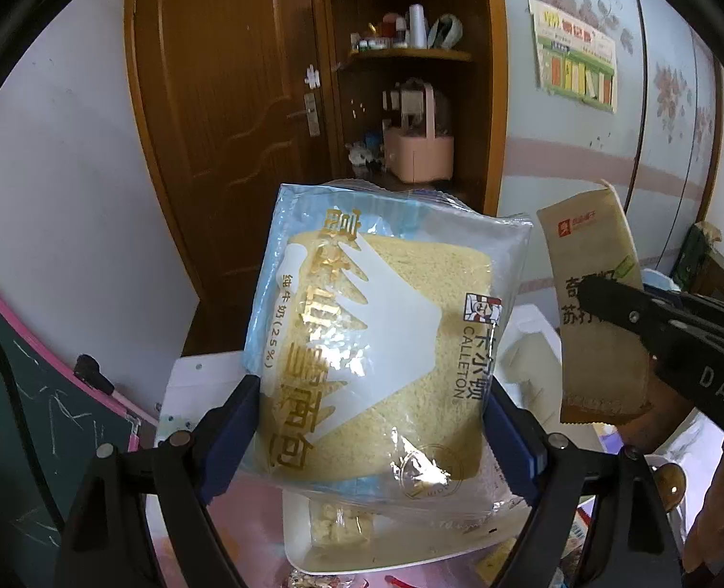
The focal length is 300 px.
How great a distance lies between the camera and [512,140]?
64.3 cm

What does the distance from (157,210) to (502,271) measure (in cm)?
150.2

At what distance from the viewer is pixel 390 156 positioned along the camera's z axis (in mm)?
901

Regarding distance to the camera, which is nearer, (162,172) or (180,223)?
(162,172)

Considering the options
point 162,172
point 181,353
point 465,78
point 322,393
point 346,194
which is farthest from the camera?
point 181,353

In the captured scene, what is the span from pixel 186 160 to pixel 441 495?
57.45 inches

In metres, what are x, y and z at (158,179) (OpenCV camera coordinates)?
(-0.959, -0.548, 1.065)

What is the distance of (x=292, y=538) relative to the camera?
0.178 metres

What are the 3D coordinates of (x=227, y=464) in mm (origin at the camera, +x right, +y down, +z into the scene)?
(-40, 51, 71)

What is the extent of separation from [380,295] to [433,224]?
0.122 feet

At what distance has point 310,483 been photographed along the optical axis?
9.1 cm

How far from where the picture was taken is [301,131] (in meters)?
1.109

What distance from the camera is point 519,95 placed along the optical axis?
1.833 ft

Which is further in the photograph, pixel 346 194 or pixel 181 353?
pixel 181 353

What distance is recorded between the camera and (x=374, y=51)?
1.750ft

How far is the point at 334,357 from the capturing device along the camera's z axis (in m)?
0.103

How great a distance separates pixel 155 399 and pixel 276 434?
1.224 m
